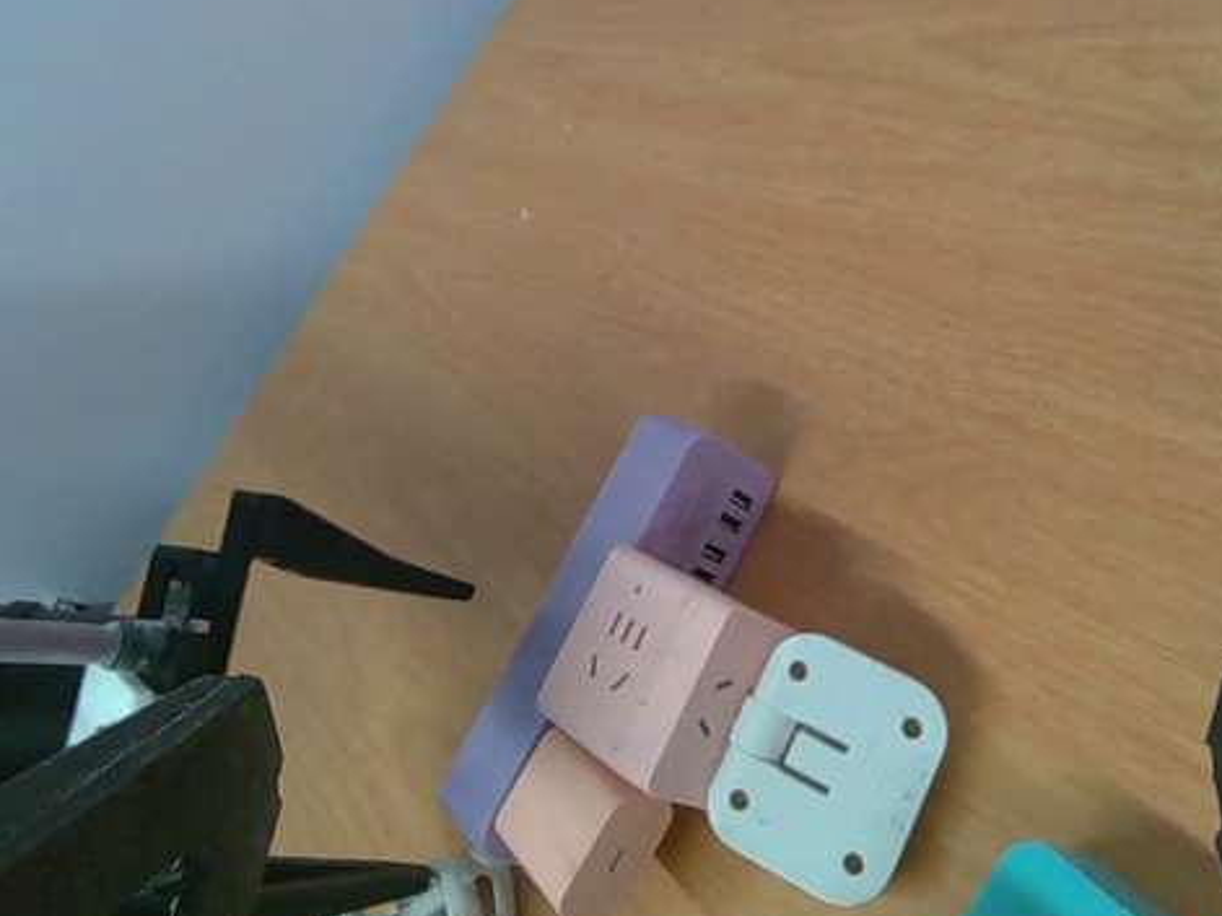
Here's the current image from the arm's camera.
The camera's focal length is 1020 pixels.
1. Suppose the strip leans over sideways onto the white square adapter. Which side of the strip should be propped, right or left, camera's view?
right
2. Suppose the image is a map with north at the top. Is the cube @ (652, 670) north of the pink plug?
yes
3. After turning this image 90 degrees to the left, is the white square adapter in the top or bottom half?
top
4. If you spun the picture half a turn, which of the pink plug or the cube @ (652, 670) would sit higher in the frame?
the pink plug
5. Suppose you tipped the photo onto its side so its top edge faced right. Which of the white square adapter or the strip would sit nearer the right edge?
the strip
